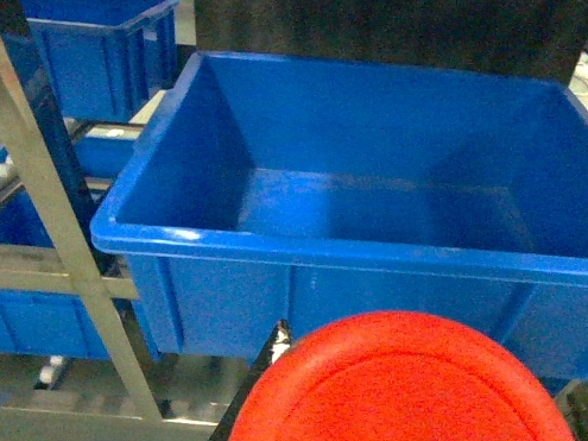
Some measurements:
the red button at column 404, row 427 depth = 6.9 cm.
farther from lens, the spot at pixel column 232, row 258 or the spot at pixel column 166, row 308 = The spot at pixel column 166, row 308.
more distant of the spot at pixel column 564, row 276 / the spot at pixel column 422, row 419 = The spot at pixel column 564, row 276.
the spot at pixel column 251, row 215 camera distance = 62.0 cm.
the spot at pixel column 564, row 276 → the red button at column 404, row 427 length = 29.6 cm.
